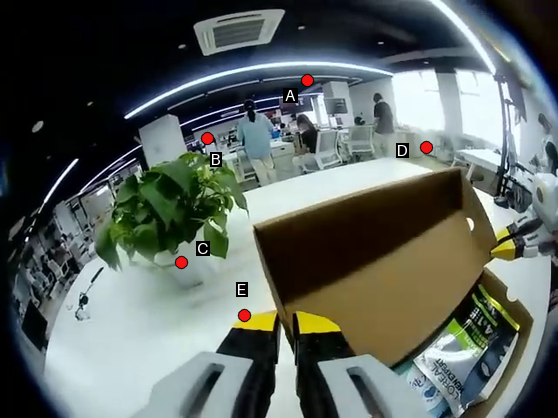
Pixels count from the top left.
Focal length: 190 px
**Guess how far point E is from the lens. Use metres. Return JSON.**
{"result_m": 0.30}

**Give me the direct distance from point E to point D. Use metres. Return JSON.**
{"result_m": 5.03}

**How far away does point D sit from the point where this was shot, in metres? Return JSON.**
{"result_m": 3.24}

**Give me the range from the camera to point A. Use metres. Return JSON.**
{"result_m": 4.19}

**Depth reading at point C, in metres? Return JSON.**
{"result_m": 0.34}

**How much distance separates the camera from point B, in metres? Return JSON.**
{"result_m": 4.81}

